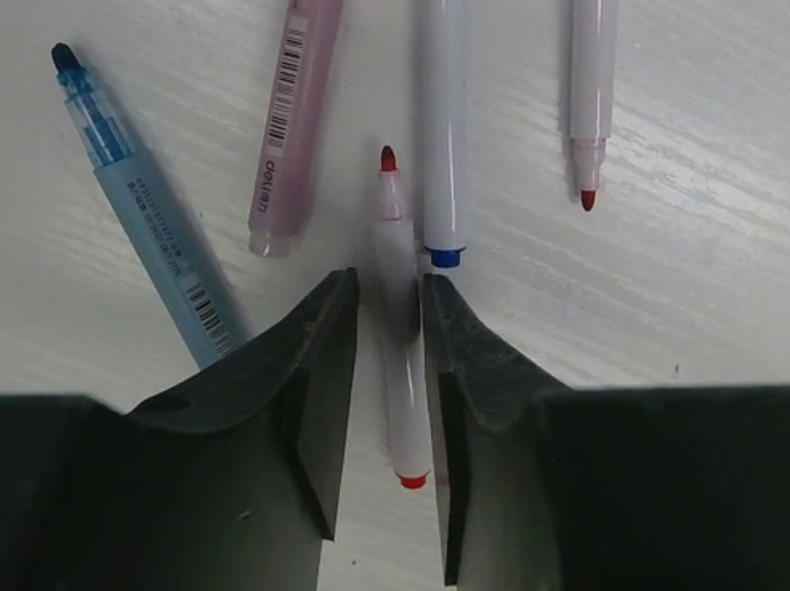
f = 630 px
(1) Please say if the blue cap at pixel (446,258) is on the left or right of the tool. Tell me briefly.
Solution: Right, that's it.
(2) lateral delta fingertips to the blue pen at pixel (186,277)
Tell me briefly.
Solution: Probably 0.045m to the left.
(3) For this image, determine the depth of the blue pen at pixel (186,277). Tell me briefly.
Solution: About 0.140m from the camera.
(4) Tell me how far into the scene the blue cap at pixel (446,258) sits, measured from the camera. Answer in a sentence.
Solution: The blue cap at pixel (446,258) sits about 0.144m away.
